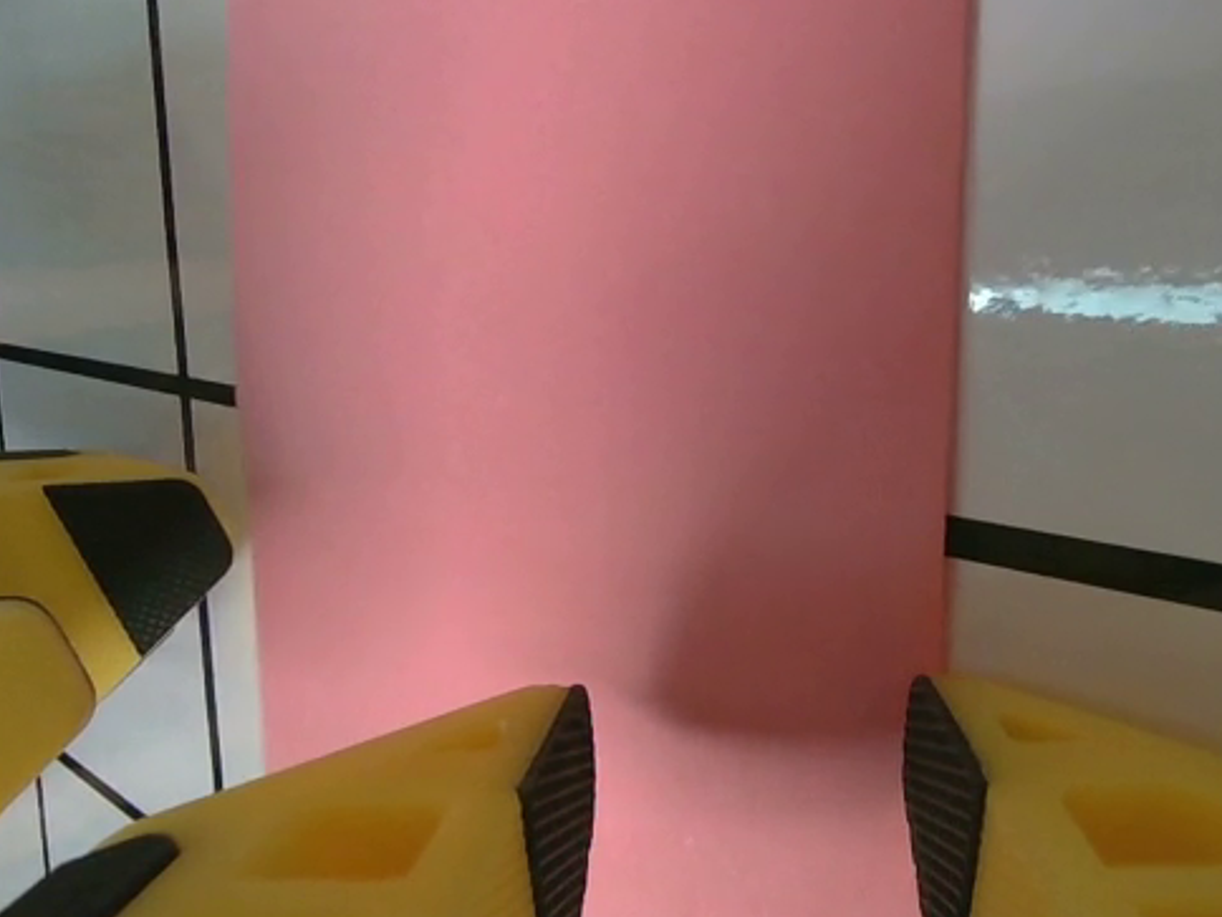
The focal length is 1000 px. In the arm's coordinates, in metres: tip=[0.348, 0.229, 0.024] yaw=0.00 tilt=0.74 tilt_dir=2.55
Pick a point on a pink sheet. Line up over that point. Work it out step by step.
Pink sheet: pixel (597, 26)
Going straight down, the gripper lands at: (825, 687)
Gap right in the picture ≈ -0.027 m
Gap up in the picture ≈ 0.071 m
Picture right, in the arm's axes = (cos(yaw), sin(yaw)) = (cos(0.00), sin(0.00)) = (1.000, 0.000)
Picture up, in the arm's axes = (-sin(yaw), cos(yaw)) = (0.000, 1.000)
Move = gap right * picture right + gap up * picture up = -0.027 * (1.000, 0.000) + 0.071 * (0.000, 1.000) = (-0.027, 0.071) m
New position = tip + move = (0.348, 0.229) + (-0.027, 0.071) = (0.321, 0.300) m
Distance to move = sqrt((-0.027)^2 + 0.071^2) = 0.076 m
Lined up already (within 0.02 m)? 0.076 >= 0.02, so no
